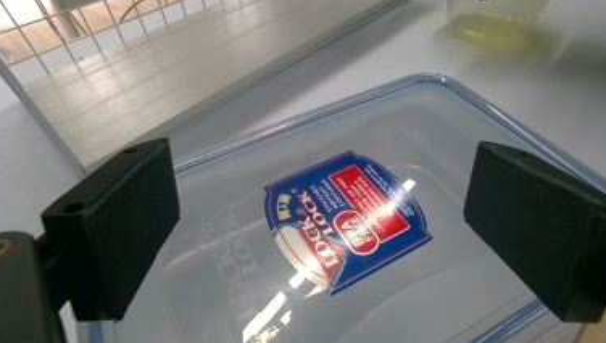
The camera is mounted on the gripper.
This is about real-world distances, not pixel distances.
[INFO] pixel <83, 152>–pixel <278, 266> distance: 16.4 cm
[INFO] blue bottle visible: false
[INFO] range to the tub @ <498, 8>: 30.9 cm
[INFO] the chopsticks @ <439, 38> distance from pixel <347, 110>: not in this picture
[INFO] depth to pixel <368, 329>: 17.0 cm
